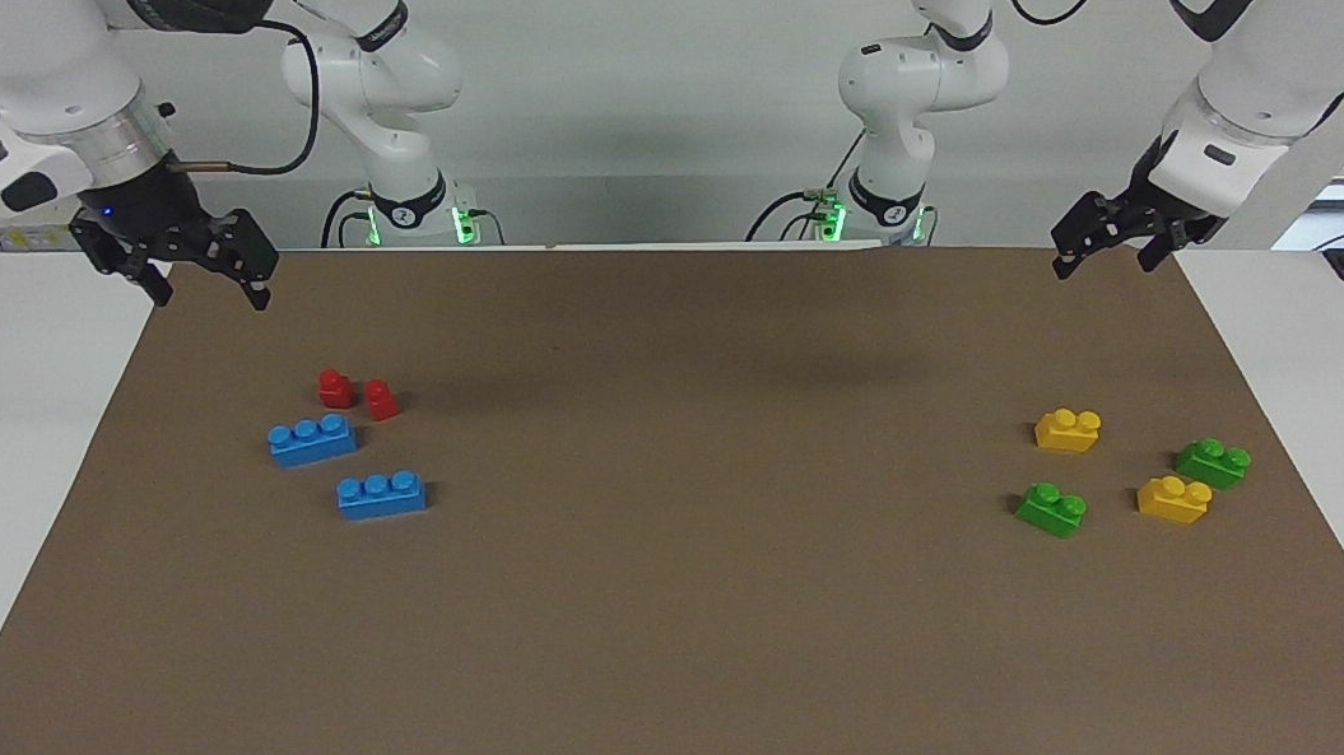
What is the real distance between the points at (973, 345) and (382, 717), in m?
0.912
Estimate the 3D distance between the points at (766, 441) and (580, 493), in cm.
25.5
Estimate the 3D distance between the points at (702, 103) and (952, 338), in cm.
90.3
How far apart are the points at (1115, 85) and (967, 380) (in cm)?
112.5
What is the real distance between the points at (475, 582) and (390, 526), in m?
0.134
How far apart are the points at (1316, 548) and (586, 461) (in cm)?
91.4
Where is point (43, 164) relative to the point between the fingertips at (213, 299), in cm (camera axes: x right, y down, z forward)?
-0.2, -6.5, -19.5
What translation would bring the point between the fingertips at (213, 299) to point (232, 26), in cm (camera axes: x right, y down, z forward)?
10.8, -17.1, -16.6
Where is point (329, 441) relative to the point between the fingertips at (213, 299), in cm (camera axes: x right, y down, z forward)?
-1.0, 14.4, 27.6
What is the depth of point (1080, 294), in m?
1.205
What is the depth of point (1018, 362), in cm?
111.9
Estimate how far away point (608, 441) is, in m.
1.037
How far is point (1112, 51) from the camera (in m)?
1.692
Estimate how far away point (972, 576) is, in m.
0.929
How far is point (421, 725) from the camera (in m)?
0.827
